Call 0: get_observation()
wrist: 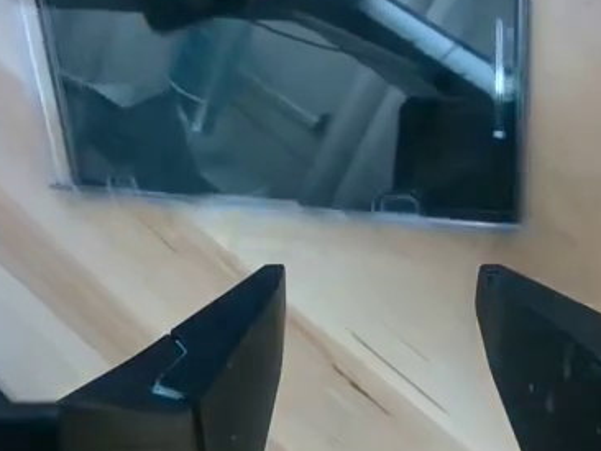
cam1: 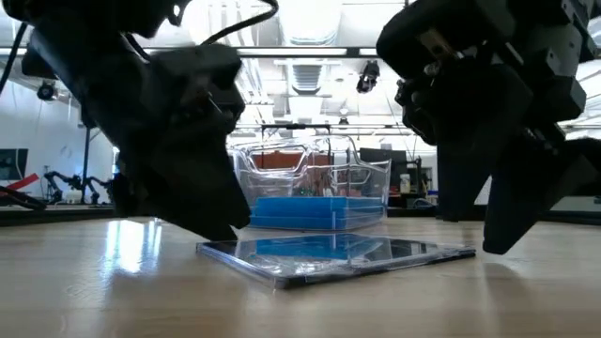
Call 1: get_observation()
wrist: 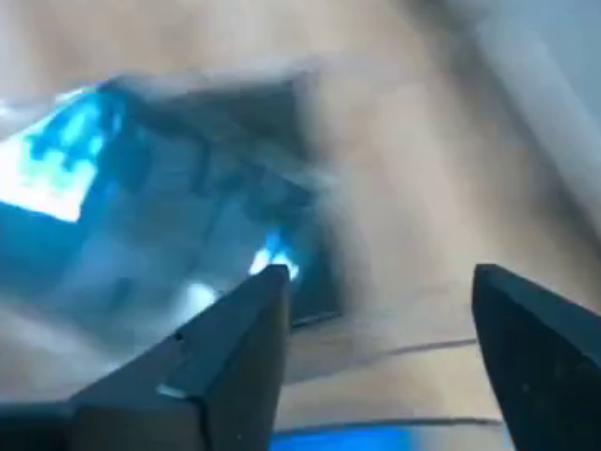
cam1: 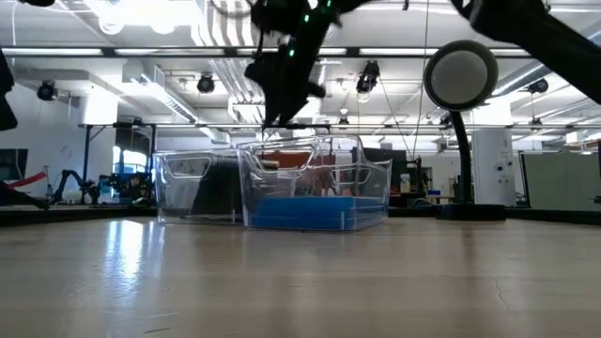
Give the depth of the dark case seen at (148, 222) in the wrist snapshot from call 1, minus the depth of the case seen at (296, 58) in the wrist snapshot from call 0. 151 mm
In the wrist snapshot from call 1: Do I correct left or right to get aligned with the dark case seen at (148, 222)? left
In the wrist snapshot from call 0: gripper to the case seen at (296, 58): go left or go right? left
